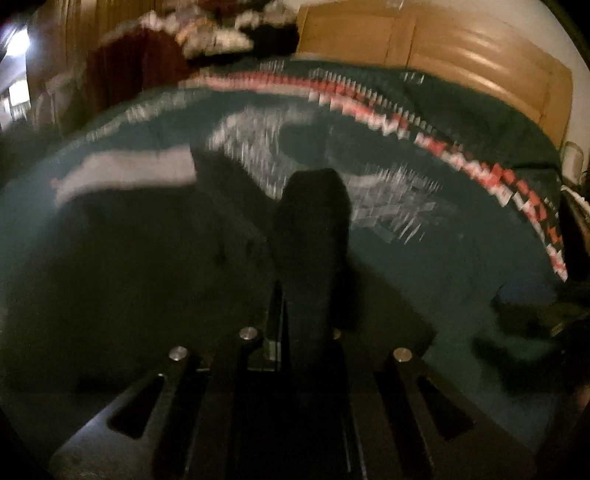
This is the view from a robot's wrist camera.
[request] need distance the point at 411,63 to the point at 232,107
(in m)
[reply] Close to 0.740 metres.
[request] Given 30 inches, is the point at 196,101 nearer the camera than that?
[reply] Yes
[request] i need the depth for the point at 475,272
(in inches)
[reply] 6.4 inches from the camera.
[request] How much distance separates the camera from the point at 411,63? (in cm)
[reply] Its depth is about 59.1 centimetres.
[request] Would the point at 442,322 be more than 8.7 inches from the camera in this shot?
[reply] No
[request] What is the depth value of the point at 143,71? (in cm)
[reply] Maybe 77.5 centimetres.
